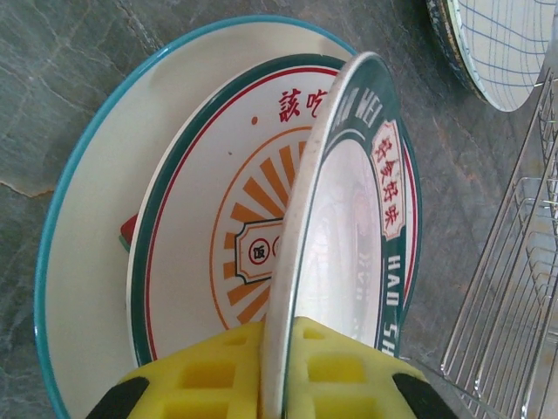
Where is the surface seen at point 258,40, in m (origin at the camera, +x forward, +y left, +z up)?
(0.127, 0.006, 0.063)

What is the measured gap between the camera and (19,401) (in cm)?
10.7

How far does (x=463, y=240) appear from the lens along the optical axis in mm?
332

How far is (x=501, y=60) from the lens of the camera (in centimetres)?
28.2

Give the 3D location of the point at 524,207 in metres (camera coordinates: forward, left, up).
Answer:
(0.459, -0.337, 0.004)

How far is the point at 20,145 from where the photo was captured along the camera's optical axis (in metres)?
0.101

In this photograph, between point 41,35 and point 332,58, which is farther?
point 332,58

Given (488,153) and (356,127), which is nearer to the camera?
(356,127)

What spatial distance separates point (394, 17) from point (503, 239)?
323mm

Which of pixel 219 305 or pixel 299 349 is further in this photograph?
pixel 219 305

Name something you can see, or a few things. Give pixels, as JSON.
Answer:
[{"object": "sunburst-print plate", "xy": [218, 201]}, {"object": "teal-edged plate", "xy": [87, 217]}]

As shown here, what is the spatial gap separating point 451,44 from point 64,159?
0.766ft

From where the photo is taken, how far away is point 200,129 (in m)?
0.113

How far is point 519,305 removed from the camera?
49.4 centimetres

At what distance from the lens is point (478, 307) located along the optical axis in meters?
0.379

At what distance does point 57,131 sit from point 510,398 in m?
0.659

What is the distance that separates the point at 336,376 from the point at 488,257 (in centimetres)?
37.4

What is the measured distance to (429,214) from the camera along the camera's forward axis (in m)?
0.279
